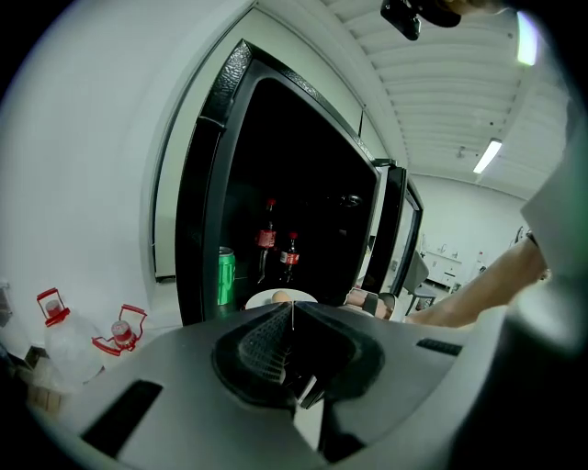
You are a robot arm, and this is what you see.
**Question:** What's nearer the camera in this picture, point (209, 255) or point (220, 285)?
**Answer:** point (209, 255)

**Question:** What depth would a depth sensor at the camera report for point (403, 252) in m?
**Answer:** 0.472

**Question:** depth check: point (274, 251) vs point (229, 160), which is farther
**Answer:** point (274, 251)

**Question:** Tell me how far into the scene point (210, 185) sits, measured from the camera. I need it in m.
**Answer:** 0.092

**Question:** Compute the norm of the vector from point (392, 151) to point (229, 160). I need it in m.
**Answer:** 3.432

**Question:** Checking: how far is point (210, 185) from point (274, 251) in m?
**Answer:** 0.343

